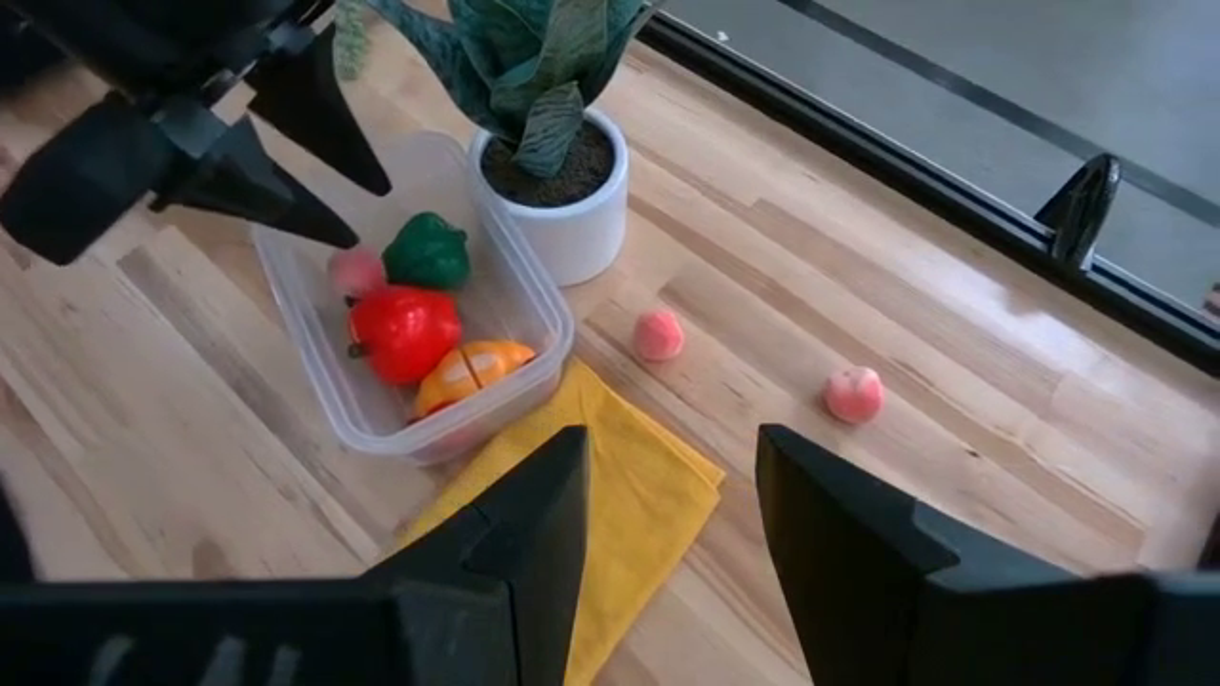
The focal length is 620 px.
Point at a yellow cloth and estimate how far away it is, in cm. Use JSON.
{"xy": [654, 496], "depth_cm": 34.0}
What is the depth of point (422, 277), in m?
0.377
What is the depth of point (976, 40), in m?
1.818
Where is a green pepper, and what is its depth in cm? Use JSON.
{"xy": [426, 258], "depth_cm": 37.4}
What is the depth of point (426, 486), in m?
0.351
